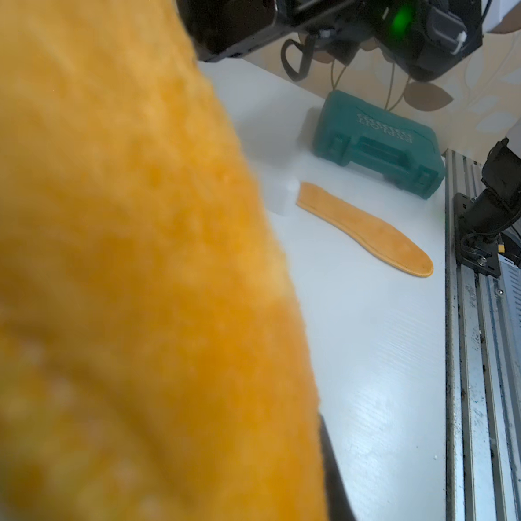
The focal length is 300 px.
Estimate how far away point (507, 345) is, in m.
0.377
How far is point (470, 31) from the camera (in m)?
0.226
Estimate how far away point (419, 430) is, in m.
0.281
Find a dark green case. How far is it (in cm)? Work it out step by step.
Location: (359, 134)
Edges: (319, 119), (445, 169)
Size in the image = √((445 − 319)² + (169 − 119)²) = 136 px
Actual size ≈ 23.7 cm
Distance = focal length × actual size ÷ size in the image = 300 × 23.7 ÷ 136 = 52.3 cm
